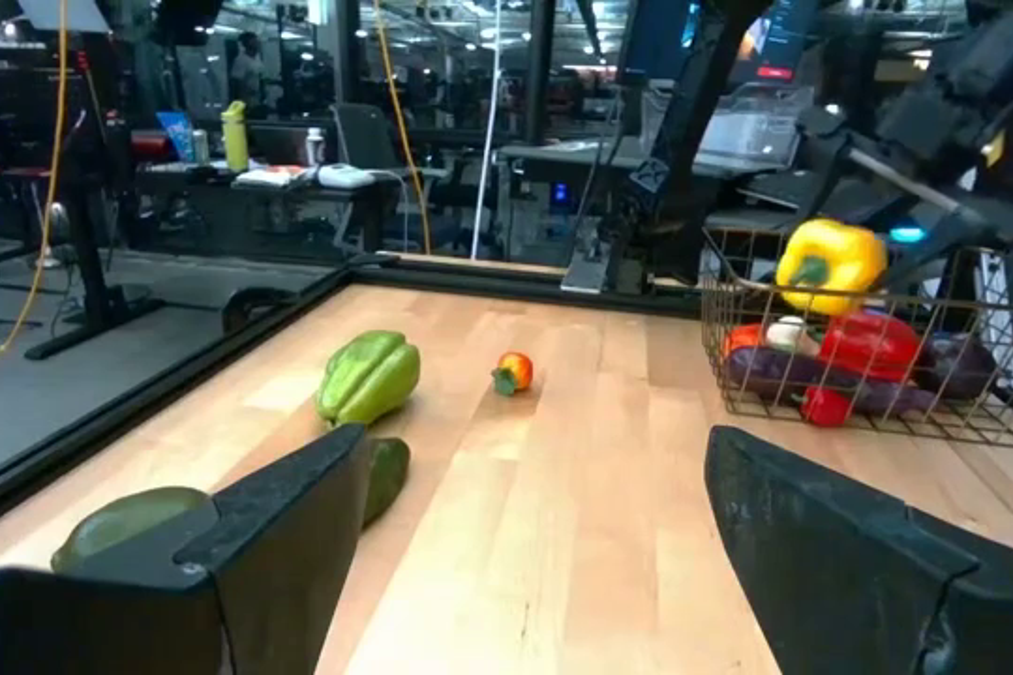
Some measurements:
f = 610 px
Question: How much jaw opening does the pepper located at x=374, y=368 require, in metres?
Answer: That'd be about 0.065 m.

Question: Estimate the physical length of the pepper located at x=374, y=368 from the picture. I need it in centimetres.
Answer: That's around 9.2 cm.

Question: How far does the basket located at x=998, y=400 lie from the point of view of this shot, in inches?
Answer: 22.2 in from the camera.

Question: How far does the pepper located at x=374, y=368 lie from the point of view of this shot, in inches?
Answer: 18.3 in or so.

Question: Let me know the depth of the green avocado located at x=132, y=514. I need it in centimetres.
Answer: The green avocado located at x=132, y=514 sits about 30.3 cm away.

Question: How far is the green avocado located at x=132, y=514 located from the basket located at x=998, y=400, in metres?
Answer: Just about 0.707 m.

